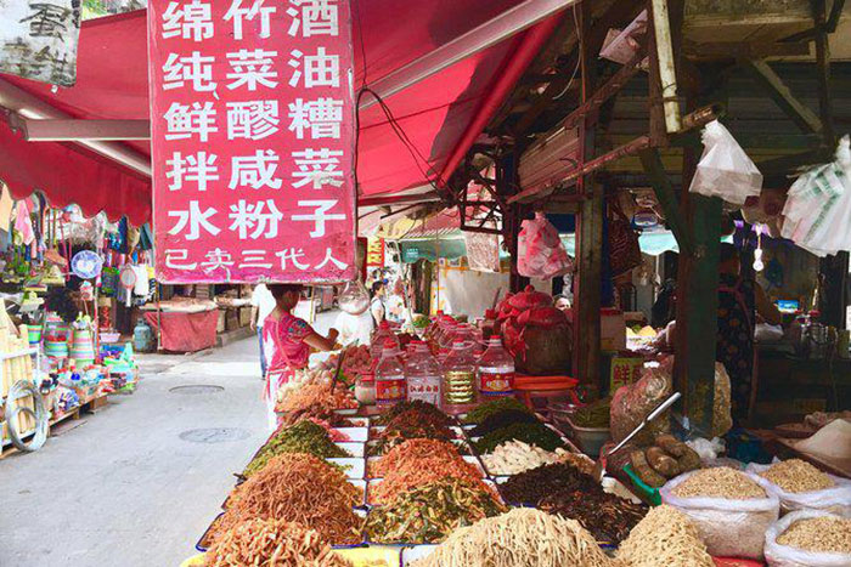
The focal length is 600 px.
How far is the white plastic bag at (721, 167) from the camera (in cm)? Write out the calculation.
Edge pixels: (719, 121), (703, 196)
True span ≈ 26.9 cm
Span in pixels = √((719 - 703)² + (196 - 121)²) = 77 px
Distance = focal length · true span / span in pixels = 600 · 26.9 / 77 = 209.6 cm
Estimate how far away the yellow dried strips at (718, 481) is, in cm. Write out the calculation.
Edge pixels: (670, 490), (766, 494)
True span ≈ 38.0 cm
Span in pixels = √((766 - 670)² + (494 - 490)²) = 96 px
Distance = focal length · true span / span in pixels = 600 · 38.0 / 96 = 237.5 cm
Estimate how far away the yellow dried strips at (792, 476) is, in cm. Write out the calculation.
Edge pixels: (760, 476), (831, 476)
True span ≈ 29.8 cm
Span in pixels = 831 - 760 = 71 px
Distance = focal length · true span / span in pixels = 600 · 29.8 / 71 = 251.8 cm
